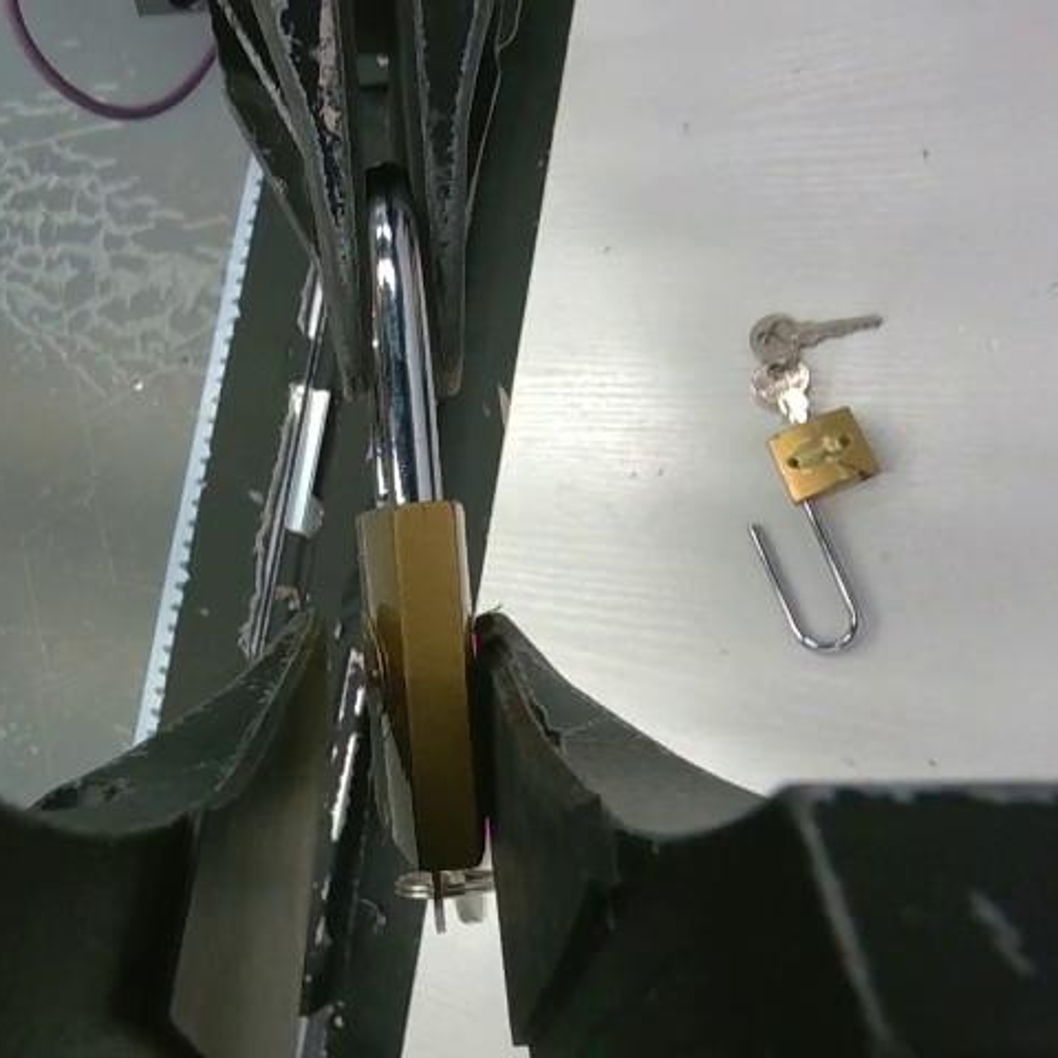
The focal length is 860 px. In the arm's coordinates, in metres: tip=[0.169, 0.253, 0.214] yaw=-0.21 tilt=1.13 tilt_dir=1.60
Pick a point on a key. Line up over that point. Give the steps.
Key: at (776, 340)
Where the gripper would land: (643, 662)
Gap right in the picture ≈ 0.057 m
Gap up in the picture ≈ 0.120 m
Picture right, in the arm's axes = (cos(yaw), sin(yaw)) = (cos(-0.21), sin(-0.21)) = (0.978, -0.208)
Picture up, in the arm's axes = (-sin(yaw), cos(yaw)) = (0.208, 0.978)
Move = gap right × picture right + gap up × picture up = 0.057 × (0.978, -0.208) + 0.120 × (0.208, 0.978) = (0.081, 0.106) m
New position = tip + move = (0.169, 0.253) + (0.081, 0.106) = (0.250, 0.359) m
Length of the move = √(0.081² + 0.106²) = 0.133 m
Already lined up (within 0.02 m)? 0.133 ≥ 0.02, so no
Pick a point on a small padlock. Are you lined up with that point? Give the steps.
Small padlock: at (821, 452)
Where the gripper would land: (643, 662)
Gap right in the picture ≈ 0.070 m
Gap up in the picture ≈ 0.072 m
Picture right, in the arm's axes = (cos(yaw), sin(yaw)) = (cos(-0.21), sin(-0.21)) = (0.978, -0.208)
Picture up, in the arm's axes = (-sin(yaw), cos(yaw)) = (0.208, 0.978)
Move = gap right × picture right + gap up × picture up = 0.070 × (0.978, -0.208) + 0.072 × (0.208, 0.978) = (0.083, 0.056) m
New position = tip + move = (0.169, 0.253) + (0.083, 0.056) = (0.252, 0.309) m
Length of the move = √(0.083² + 0.056²) = 0.100 m
Lined up (within 0.02 m)? 0.100 ≥ 0.02, so no
